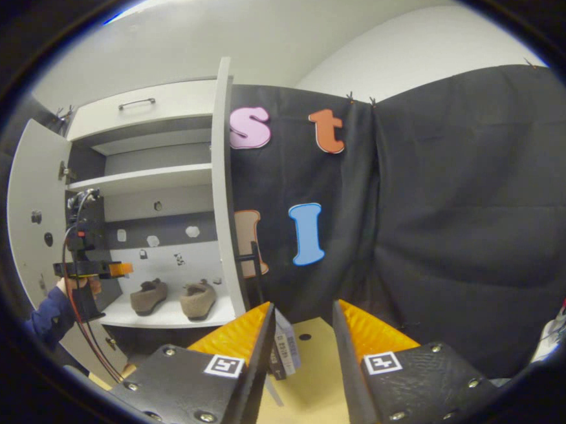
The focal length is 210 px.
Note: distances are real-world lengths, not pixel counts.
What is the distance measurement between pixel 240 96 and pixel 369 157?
724 millimetres

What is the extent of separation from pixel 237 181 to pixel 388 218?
70.7cm

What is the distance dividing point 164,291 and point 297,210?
2.176 feet

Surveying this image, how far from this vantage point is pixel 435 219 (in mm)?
682

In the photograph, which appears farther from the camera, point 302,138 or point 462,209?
point 302,138

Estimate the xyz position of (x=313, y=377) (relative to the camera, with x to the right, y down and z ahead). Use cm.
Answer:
(9.2, 68.5, 53.8)

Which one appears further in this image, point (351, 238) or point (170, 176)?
point (351, 238)

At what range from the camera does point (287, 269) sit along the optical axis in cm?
89.8

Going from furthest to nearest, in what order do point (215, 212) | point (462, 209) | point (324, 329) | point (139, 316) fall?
point (324, 329) → point (462, 209) → point (139, 316) → point (215, 212)

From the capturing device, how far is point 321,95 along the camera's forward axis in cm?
98.4

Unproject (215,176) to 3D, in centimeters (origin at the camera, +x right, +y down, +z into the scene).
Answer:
(-8.4, -4.9, 24.8)

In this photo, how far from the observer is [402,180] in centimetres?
83.4

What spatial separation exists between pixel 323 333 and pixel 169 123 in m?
1.12

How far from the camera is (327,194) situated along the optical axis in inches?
36.73

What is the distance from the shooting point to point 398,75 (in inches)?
37.65

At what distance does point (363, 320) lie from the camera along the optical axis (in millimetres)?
106

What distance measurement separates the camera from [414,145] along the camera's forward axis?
766 millimetres
